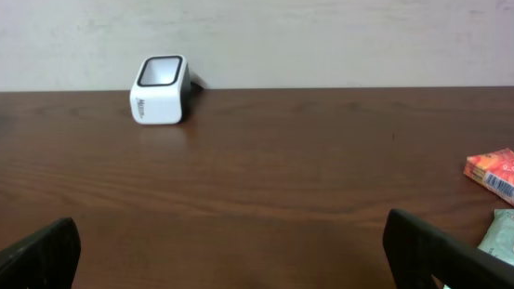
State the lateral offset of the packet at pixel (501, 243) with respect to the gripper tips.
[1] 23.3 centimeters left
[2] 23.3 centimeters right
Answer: 2
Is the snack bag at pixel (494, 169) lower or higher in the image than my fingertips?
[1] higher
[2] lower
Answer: 1
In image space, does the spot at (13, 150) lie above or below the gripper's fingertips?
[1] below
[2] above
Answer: 2
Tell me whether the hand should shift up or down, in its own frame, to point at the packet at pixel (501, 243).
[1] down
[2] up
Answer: 1
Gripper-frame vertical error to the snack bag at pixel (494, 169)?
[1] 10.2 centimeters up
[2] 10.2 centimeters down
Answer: 2
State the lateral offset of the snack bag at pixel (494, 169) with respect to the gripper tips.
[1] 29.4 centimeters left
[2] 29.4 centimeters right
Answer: 2
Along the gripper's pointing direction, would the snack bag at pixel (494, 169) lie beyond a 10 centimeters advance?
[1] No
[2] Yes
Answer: 2
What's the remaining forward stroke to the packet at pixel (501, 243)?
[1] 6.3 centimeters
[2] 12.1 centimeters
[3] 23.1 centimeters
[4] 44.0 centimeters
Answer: 2
